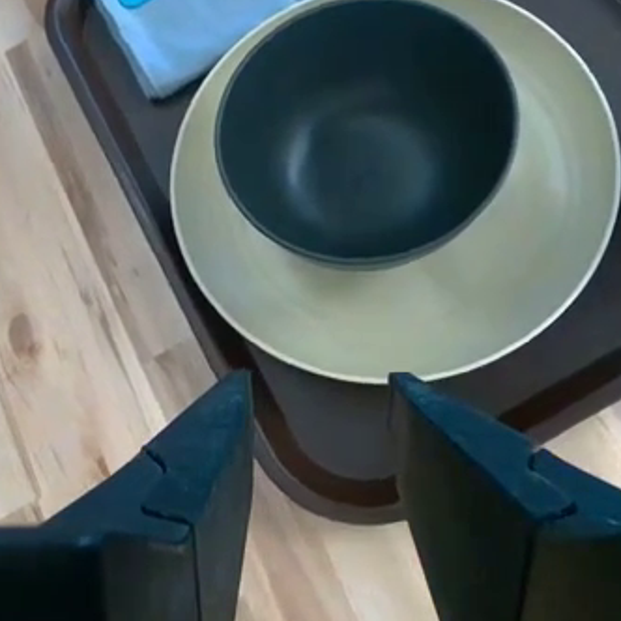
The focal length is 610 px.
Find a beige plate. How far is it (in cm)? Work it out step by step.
Position in the image: (429, 317)
Opposite edges: (173, 181), (620, 181)
Size in the image = 620 − 173 = 447 px
Physical size ≈ 25.0 cm
Depth = focal length × physical size ÷ size in the image = 610 × 25.0 ÷ 447 = 34.1 cm
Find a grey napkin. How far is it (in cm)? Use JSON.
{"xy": [174, 34], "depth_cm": 42.7}
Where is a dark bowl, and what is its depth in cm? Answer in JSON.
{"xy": [365, 129], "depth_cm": 36.0}
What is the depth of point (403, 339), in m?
0.34
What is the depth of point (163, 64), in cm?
42.2
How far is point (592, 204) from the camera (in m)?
0.33
